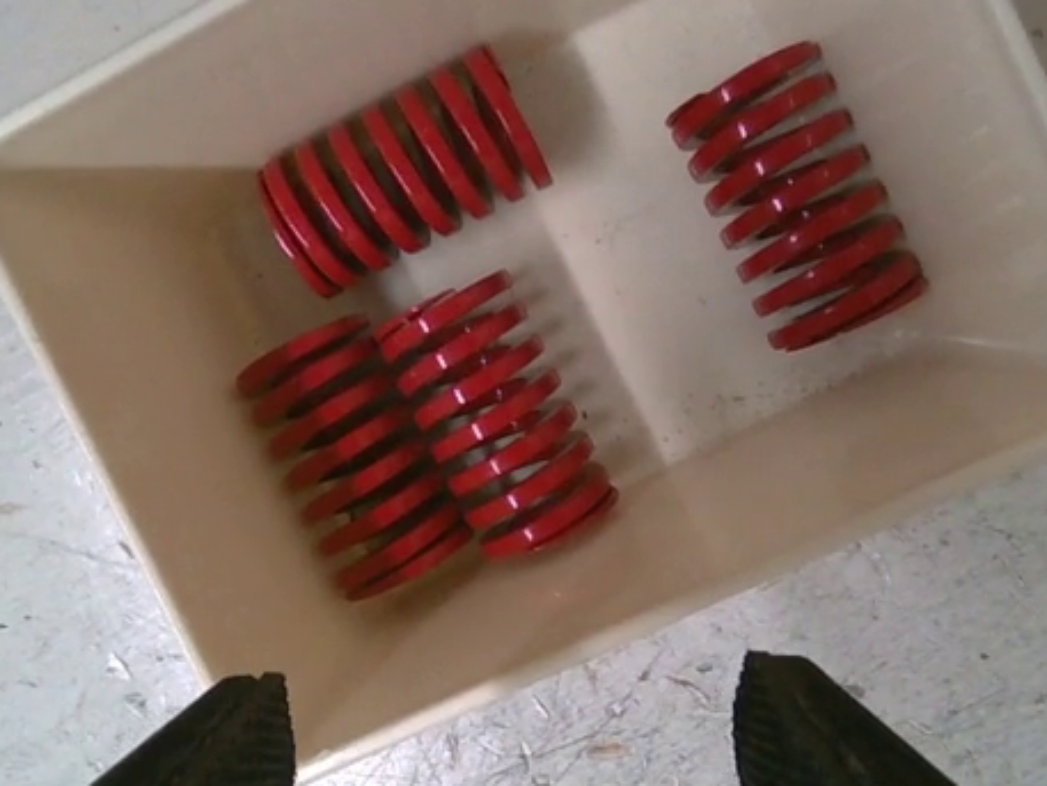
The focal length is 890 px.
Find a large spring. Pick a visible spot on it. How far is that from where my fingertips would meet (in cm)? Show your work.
Where the fingertips would meet: pixel (496, 709), depth ~ 9.6 cm
Large spring: pixel (324, 383), depth ~ 17.3 cm
Ahead = object depth - fingertip depth = 17.3 - 9.6 = 7.7 cm
Right of the fingertips ~ -3.3 cm
Down from the fingertips ~ -3.6 cm
Straight-line distance = sqrt(ahead**2 + right**2 + down**2) = sqrt(7.7**2 + (-3.3)**2 + (-3.6)**2) = 9.1 cm
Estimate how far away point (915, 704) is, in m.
0.19
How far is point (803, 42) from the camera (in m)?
0.17
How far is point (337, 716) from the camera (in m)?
0.15
